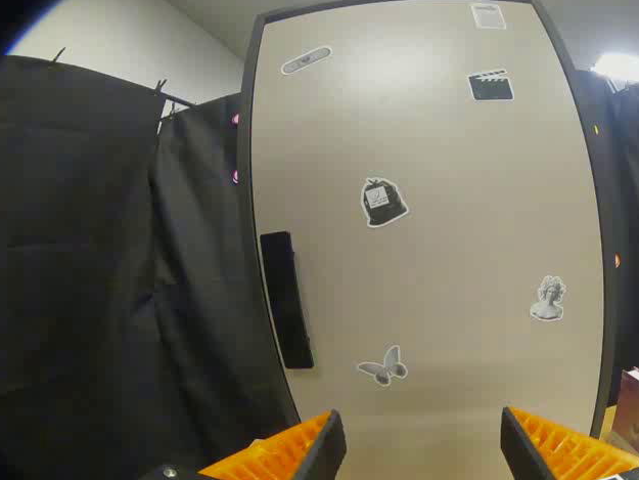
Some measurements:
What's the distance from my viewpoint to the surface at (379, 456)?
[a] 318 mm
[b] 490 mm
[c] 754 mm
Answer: a
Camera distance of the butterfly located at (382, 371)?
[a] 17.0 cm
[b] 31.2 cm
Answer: b
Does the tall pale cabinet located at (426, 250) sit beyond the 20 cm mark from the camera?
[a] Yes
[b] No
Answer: a
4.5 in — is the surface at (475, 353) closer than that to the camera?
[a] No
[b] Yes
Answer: a
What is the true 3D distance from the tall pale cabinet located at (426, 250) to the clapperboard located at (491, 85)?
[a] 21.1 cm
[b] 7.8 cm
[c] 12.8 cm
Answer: a
